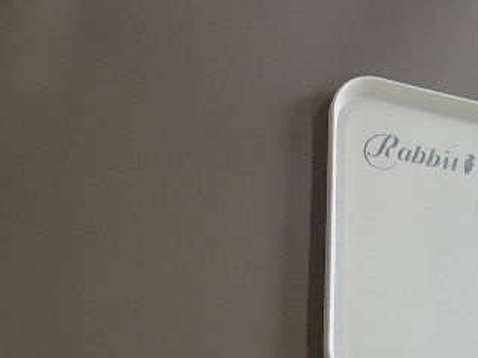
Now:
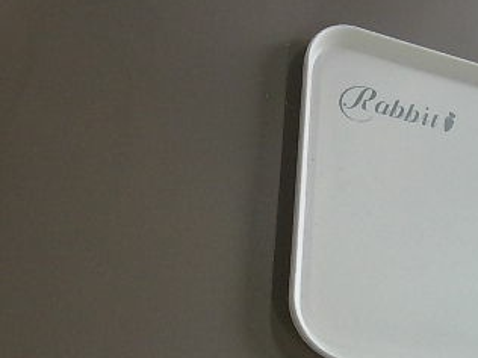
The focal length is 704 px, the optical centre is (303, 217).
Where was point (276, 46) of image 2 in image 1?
[301, 98]
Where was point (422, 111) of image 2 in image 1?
[443, 154]
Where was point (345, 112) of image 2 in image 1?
[369, 161]
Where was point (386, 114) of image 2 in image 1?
[409, 160]
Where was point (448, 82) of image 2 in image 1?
[466, 124]
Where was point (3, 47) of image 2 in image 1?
[45, 118]
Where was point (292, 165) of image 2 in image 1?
[321, 217]
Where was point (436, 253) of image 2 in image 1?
[461, 295]
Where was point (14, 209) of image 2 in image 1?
[63, 277]
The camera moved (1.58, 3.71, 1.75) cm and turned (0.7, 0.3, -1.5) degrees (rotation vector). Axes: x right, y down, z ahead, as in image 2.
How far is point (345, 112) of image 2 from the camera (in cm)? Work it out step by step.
Match in image 1: (369, 161)
Lens distortion: small
Corrected for the turn = (369, 161) rotated by (-0.7, -0.3, 1.5) degrees = (367, 171)
Disparity in y = 171 − 112 = 59 px
Pixels from centre = 171 − 217 = -46 px
Depth = (focal length × move down − pixels from centre × move ahead) ÷ disparity = (704 × 3.71 − (-46) × 1.75) ÷ 59 = (2611.84 − (-80.5)) ÷ 59 = 2692.34 ÷ 59 = 45.6 cm
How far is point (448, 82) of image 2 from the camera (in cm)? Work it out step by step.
Match in image 1: (466, 124)
Lens distortion: small
Corrected for the turn = (466, 124) rotated by (-0.7, -0.3, 1.5) degrees = (464, 137)
Disparity in y = 137 − 82 = 55 px
Pixels from centre = 137 − 217 = -80 px
Depth = (focal length × move down − pixels from centre × move ahead) ÷ disparity = (704 × 3.71 − (-80) × 1.75) ÷ 55 = (2611.84 − (-140)) ÷ 55 = 2751.84 ÷ 55 = 50.0 cm
